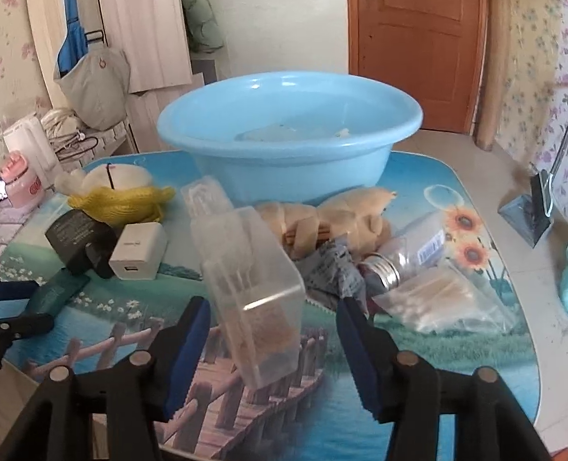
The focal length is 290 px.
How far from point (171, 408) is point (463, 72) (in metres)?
2.01

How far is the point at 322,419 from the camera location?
0.442 feet

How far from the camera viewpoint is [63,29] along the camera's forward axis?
0.65 meters

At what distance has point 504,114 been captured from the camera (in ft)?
4.15

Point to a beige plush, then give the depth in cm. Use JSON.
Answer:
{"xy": [347, 210], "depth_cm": 19.8}

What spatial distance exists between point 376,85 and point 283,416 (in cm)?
33.7

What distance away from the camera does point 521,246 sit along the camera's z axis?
0.90m

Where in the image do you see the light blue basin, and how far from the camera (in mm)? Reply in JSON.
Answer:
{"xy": [291, 172], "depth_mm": 200}

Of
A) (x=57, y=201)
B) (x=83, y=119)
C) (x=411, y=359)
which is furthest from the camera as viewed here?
(x=83, y=119)

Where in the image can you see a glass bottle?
(408, 252)

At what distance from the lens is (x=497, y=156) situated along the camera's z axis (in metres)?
1.40

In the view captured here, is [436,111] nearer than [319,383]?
No

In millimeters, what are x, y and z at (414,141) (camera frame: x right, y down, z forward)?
(782, -528, 1536)

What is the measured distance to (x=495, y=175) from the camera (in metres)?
1.26

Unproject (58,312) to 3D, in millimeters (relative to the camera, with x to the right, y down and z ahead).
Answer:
(-196, 73, 187)

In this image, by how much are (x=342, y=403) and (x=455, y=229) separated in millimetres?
194

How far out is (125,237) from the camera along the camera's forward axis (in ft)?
0.72

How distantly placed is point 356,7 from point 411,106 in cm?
147.1

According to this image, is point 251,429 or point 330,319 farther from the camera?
point 330,319

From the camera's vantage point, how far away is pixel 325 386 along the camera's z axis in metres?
0.15
